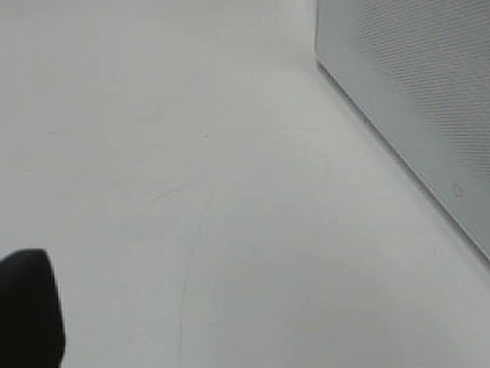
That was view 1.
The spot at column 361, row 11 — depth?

44.3cm.

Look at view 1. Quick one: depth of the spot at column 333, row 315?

40.9cm.

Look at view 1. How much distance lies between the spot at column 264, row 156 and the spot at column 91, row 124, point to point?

13.3cm.

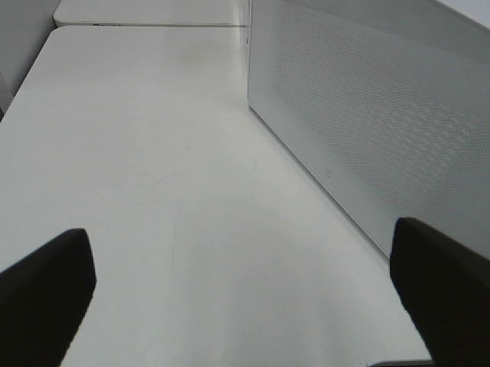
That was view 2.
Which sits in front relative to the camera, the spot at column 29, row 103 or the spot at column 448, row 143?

The spot at column 448, row 143.

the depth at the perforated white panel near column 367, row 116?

33.9cm.

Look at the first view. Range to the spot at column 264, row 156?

48.9cm.

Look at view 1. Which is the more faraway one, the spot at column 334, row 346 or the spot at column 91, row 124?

The spot at column 91, row 124.

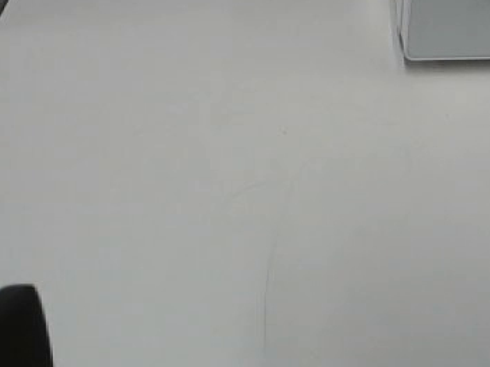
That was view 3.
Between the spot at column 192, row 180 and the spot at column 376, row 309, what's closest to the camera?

The spot at column 376, row 309.

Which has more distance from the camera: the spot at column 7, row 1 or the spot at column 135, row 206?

The spot at column 7, row 1.

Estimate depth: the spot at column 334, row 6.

60.5cm.

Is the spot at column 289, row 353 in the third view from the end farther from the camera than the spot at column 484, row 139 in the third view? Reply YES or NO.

NO.

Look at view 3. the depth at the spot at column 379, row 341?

38.8cm.

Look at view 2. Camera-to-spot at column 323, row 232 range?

41.9cm.

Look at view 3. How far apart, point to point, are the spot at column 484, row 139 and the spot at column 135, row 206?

25.0cm.

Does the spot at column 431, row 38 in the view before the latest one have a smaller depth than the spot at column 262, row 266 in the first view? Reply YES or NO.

YES.

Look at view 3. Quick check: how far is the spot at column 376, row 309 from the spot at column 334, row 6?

30.9cm.

